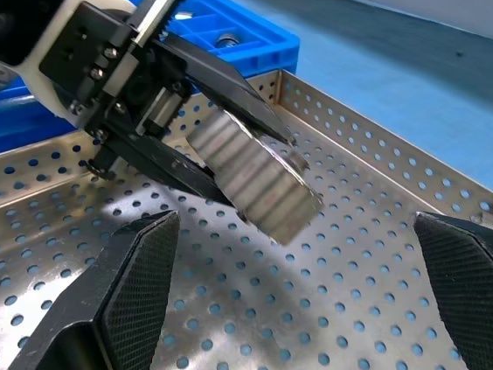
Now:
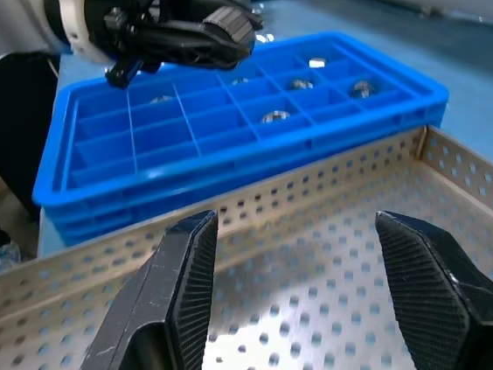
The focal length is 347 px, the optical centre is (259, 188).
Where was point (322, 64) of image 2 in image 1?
[189, 17]
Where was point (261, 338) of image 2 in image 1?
hidden
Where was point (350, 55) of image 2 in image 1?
[216, 9]
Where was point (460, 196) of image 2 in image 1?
[310, 131]
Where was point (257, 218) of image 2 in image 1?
hidden
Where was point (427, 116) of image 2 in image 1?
[281, 62]
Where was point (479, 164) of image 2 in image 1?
[323, 101]
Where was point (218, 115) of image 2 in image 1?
hidden
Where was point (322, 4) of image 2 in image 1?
out of view
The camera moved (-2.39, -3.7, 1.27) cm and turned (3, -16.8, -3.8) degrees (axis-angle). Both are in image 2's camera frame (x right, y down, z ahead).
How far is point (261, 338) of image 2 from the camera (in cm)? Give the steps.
Same point in image 1: hidden, so can't triangulate
Depth by eye ~ 21.4 cm
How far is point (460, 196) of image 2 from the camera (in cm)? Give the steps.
Same point in image 1: (310, 131)
Lens distortion: small
Corrected for the turn = (310, 131) rotated by (-3, 16.8, 3.8) degrees = (425, 153)
Parallax in y = 153 - 196 = -43 px
Pixels from centre = 153 - 188 = -35 px
Depth = (focal length * move down - pixels from centre * move ahead) / parallax = (347 * (-3.7) - (-35) * 1.27) / (-43) = (-1283.9 - (-44.45)) / (-43) = -1239.45 / (-43) = 28.8 cm
